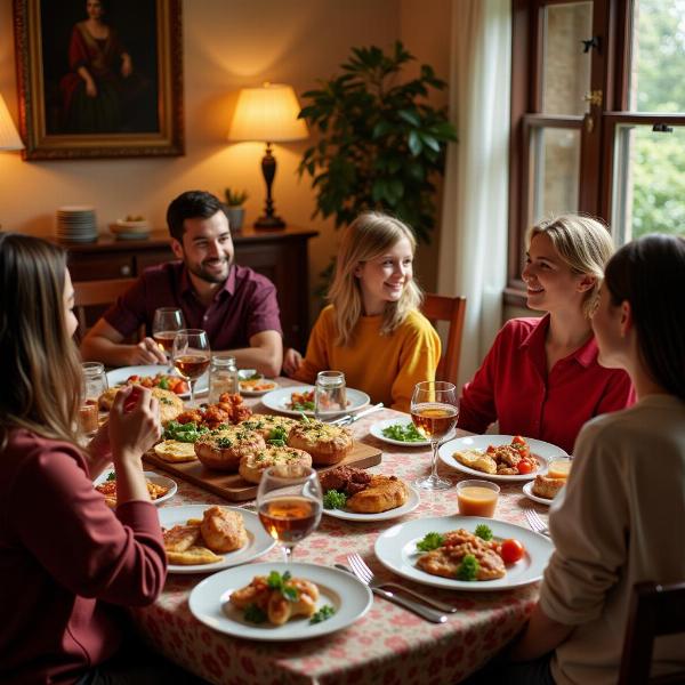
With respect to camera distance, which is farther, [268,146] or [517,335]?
[268,146]

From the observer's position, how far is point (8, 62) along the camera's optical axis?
4574mm

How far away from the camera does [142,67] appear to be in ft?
16.1

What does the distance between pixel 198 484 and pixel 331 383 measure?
46 cm

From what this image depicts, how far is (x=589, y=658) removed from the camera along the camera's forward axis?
1.64m

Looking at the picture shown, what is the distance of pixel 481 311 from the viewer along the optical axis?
4902 millimetres

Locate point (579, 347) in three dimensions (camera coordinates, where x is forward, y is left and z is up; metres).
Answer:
(2.65, -0.60, -0.01)

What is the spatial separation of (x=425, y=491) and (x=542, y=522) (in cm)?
27

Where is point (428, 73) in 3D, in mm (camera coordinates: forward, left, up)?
(4863, -403, 1256)

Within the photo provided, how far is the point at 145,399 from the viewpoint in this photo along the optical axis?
1.82m

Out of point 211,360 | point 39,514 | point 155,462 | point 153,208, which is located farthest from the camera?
point 153,208

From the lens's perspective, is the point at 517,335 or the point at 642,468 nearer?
the point at 642,468

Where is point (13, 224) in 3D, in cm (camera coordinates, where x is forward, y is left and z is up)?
(474, 150, 54)

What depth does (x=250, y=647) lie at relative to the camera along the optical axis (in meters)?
1.55

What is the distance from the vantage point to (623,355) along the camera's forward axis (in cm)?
168

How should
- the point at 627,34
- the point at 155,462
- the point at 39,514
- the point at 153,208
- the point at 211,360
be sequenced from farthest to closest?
the point at 153,208, the point at 627,34, the point at 211,360, the point at 155,462, the point at 39,514

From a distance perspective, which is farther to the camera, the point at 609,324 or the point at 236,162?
the point at 236,162

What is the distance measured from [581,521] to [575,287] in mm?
1138

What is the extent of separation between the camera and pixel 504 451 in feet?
7.49

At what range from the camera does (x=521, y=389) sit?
273 centimetres

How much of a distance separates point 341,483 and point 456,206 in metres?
3.02

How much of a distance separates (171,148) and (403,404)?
2544 millimetres

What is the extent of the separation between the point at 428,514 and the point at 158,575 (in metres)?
0.61
